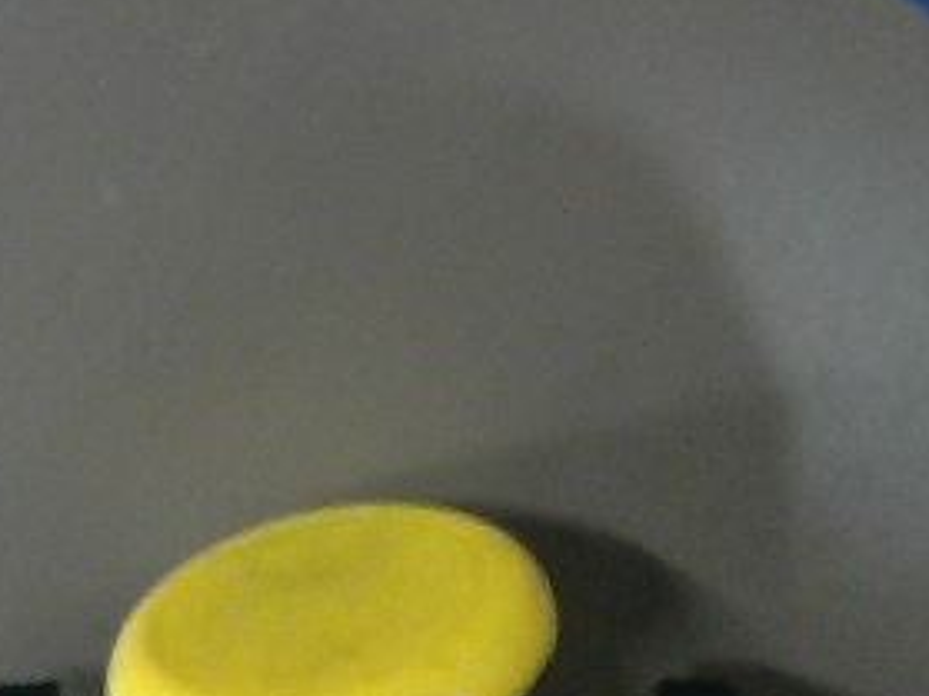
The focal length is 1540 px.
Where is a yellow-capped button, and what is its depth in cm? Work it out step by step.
Pixel: (314, 667)
Edge pixels: (114, 656), (547, 656)
Size in pixels = 547 - 114 = 433 px
True size ~ 3.7 cm
Distance = focal length * true size / size in pixels = 1540 * 3.7 / 433 = 13.2 cm
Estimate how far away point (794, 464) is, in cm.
15.5
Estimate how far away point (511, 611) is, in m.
0.130
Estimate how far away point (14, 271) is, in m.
0.150
